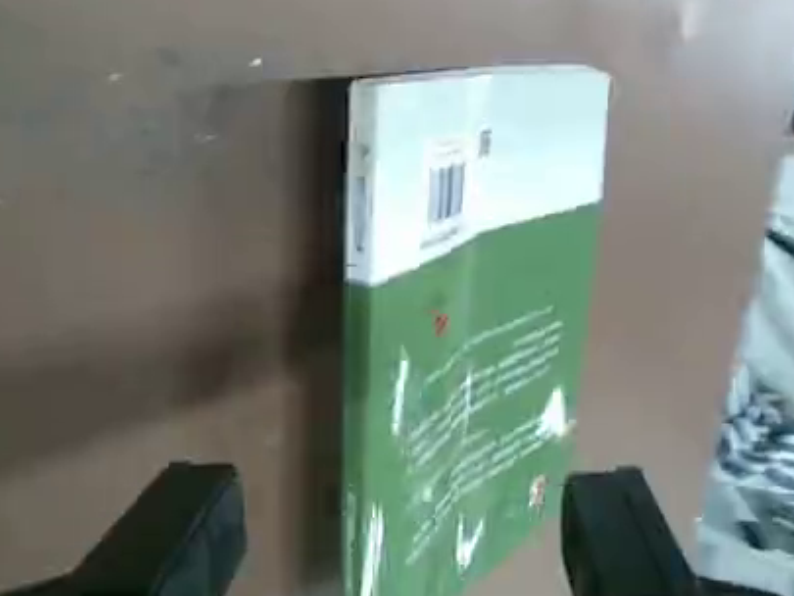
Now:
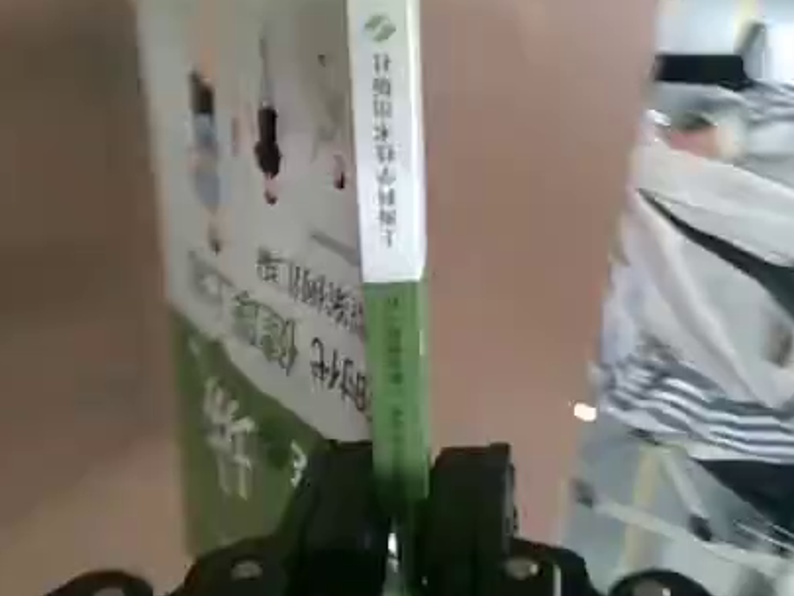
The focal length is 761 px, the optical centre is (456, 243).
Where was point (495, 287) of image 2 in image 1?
[637, 384]
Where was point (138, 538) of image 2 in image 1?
out of view
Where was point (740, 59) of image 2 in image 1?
out of view
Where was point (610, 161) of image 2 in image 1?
[758, 197]
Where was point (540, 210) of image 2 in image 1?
[687, 275]
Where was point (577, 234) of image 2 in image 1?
[721, 294]
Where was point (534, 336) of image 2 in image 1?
[672, 430]
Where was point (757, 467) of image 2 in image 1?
out of view
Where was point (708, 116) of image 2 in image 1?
out of view
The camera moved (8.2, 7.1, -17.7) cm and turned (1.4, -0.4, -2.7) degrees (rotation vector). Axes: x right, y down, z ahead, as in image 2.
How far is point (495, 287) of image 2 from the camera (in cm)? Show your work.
Same point in image 1: (637, 384)
Lens distortion: small
With the camera's turn undone = (637, 384) rotated by (-1.4, 0.4, 2.7) degrees = (636, 412)
Disparity in x = 636 - 495 = 141 px
Pixels from centre = 636 - 456 = 180 px
Depth = (focal length * move right - pixels from centre * move ahead) / disparity = (761 * 8.2 - 180 * (-17.7)) / 141 = (6240.2 - (-3186)) / 141 = 9426.2 / 141 = 66.9 cm
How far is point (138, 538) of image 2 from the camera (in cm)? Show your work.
Same point in image 1: out of view, so can't triangulate
Estimated depth ~ 46.0 cm
